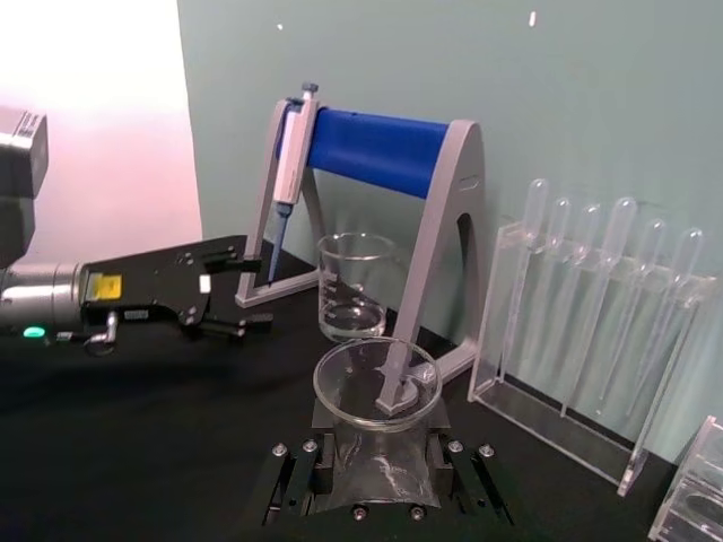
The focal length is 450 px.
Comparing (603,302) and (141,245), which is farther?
(141,245)

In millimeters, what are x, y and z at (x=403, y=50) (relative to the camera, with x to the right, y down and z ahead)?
(52, -257, 514)

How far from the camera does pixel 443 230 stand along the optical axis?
1.290 ft

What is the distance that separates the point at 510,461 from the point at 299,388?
8.34 inches

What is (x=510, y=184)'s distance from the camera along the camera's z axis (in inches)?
17.86

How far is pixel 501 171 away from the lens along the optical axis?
458mm

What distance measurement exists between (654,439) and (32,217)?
1.774 feet

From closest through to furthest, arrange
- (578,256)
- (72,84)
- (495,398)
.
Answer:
(578,256), (495,398), (72,84)

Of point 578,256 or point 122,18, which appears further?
point 122,18

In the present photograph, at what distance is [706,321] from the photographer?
1.149ft

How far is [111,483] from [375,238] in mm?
375

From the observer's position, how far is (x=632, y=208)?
318mm

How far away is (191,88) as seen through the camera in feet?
3.174

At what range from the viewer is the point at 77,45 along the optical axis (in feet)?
2.722

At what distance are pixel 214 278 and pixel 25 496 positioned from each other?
0.396 m

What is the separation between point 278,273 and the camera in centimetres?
72.8

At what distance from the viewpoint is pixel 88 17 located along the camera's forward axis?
2.703ft

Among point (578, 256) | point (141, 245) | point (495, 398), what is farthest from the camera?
point (141, 245)

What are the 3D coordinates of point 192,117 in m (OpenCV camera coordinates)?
(-0.377, -0.349, 1.005)

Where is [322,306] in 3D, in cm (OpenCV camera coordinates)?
(-4.4, 4.3, 54.7)

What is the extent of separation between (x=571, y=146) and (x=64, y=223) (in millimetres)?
968

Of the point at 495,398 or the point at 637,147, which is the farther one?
the point at 495,398

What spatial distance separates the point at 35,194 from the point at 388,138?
0.295 meters
